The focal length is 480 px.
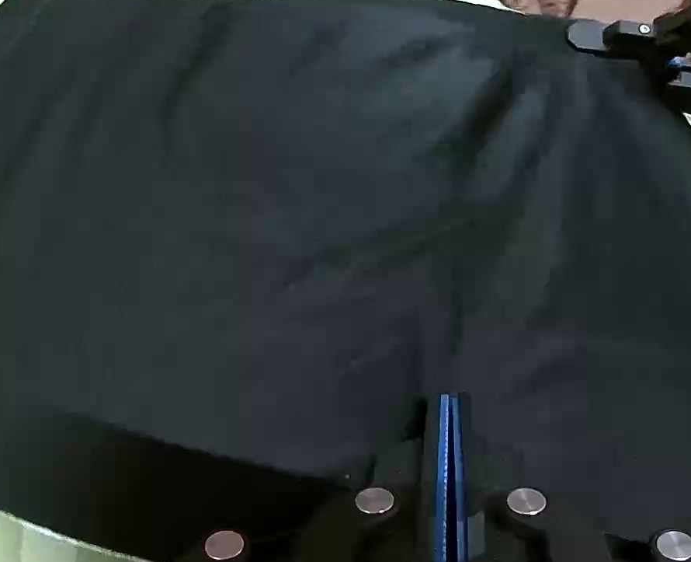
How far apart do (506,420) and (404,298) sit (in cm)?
4.5

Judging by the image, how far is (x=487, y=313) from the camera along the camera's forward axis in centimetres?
13.7

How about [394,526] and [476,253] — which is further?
[476,253]

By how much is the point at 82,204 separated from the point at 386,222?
3.64 inches

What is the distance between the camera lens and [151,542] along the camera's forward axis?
8.9 centimetres

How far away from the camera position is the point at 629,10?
1.224 feet

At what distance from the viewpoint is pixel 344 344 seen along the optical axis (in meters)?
0.12

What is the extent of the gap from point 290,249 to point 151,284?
4.0cm

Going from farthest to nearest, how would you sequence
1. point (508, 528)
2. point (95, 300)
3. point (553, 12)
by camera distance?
point (553, 12) > point (95, 300) > point (508, 528)

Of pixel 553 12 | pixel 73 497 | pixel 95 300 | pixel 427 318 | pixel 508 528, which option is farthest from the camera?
pixel 553 12

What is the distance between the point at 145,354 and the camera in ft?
0.36

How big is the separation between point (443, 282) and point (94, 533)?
4.60 inches

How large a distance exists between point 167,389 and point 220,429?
16 millimetres

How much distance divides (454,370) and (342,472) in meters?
0.04

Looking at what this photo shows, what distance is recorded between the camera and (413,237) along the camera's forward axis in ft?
0.47

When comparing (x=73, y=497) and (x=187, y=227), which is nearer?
(x=73, y=497)

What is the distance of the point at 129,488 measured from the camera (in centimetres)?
9.3

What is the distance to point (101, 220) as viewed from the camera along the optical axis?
4.81 inches

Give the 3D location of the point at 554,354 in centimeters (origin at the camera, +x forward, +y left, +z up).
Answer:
(13.5, -6.3, -2.3)

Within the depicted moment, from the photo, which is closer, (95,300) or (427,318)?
(95,300)

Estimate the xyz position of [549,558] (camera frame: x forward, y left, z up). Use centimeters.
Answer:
(5.7, -2.8, -4.1)

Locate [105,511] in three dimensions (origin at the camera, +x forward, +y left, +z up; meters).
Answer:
(0.089, 0.057, -0.050)

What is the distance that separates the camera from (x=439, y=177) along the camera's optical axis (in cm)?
15.6
